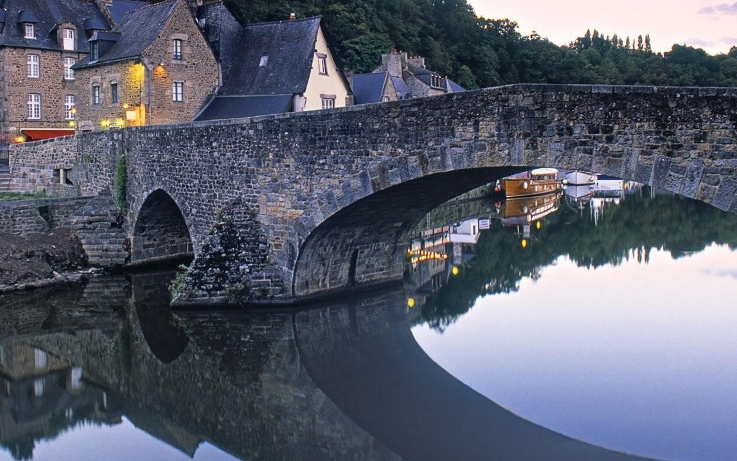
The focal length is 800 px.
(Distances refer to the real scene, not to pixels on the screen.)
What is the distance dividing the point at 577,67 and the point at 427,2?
485 inches

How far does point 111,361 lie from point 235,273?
2.61 meters

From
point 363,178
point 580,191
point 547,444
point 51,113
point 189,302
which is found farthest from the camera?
point 580,191

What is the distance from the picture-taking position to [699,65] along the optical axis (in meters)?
55.4

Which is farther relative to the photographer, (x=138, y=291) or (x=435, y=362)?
(x=138, y=291)

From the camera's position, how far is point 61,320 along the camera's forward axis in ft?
47.6

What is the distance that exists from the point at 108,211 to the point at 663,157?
13060 mm

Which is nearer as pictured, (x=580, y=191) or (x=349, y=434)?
(x=349, y=434)

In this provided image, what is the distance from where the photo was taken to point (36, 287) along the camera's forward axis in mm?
16411

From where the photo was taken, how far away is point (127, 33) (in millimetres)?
25146

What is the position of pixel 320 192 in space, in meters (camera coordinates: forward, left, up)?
(12.73, 0.77, 0.61)

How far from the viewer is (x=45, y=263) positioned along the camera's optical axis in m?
17.1

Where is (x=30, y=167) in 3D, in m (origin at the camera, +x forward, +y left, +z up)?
(22.00, 9.41, 1.74)

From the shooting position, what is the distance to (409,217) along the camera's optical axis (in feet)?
48.6

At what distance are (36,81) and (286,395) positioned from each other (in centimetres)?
2218

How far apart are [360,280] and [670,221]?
19627mm

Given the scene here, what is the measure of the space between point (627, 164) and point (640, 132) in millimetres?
397

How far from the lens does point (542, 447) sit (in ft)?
30.2

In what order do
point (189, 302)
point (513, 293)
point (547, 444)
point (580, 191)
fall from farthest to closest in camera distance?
point (580, 191) > point (513, 293) > point (189, 302) > point (547, 444)

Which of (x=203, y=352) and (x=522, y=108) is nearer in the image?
(x=522, y=108)

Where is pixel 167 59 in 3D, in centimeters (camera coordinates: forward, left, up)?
(2349, 598, 509)

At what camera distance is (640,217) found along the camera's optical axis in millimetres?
32868

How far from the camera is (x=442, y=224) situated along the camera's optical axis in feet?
90.4
